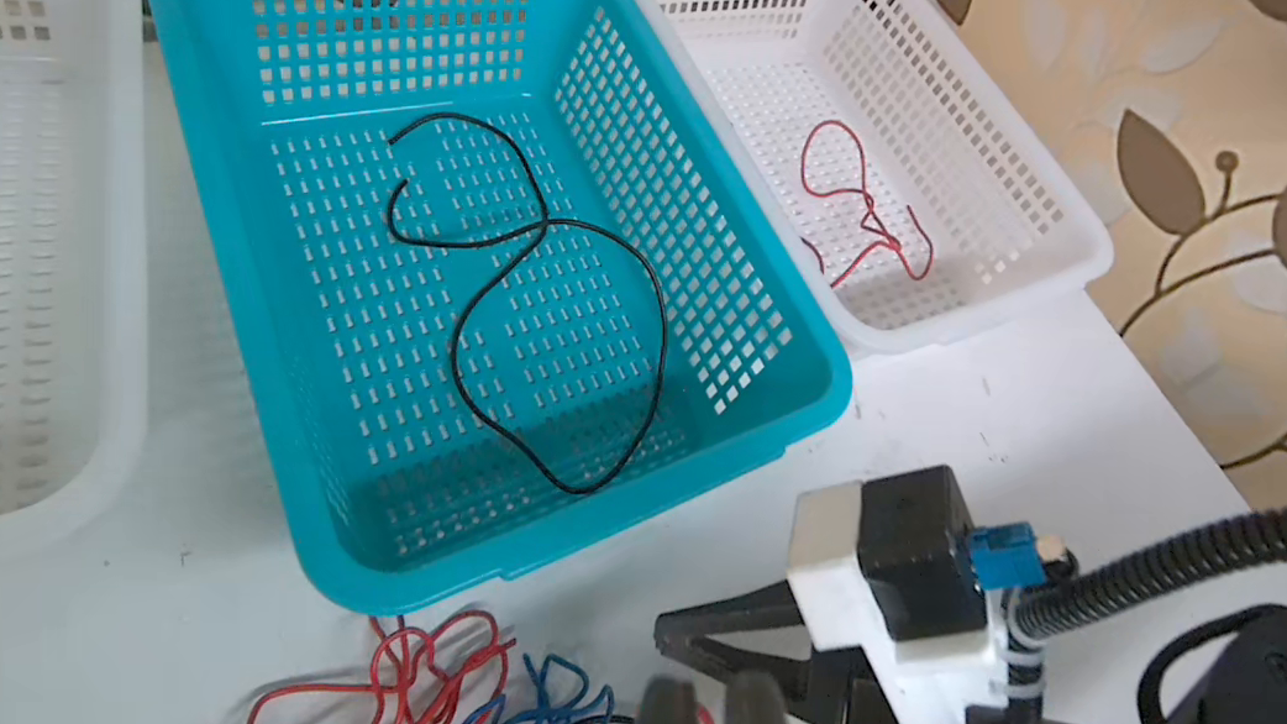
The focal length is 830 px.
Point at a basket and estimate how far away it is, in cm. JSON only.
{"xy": [331, 37], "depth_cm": 49.3}
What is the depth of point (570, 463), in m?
0.448
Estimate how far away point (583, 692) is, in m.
0.384
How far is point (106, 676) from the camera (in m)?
0.331
